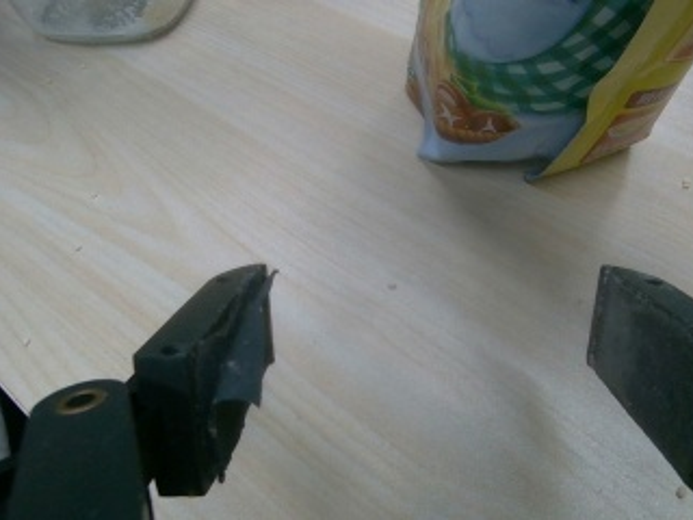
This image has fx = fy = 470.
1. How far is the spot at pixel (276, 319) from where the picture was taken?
Depth: 5.6 inches.
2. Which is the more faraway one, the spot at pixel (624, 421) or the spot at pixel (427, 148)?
The spot at pixel (427, 148) is the farther one.
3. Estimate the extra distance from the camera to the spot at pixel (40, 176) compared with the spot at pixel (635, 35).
3.6 inches.
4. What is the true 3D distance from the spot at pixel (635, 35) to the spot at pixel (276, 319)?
Best guess: 4.5 inches.
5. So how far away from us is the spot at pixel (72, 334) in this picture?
Roughly 5.8 inches from the viewpoint.
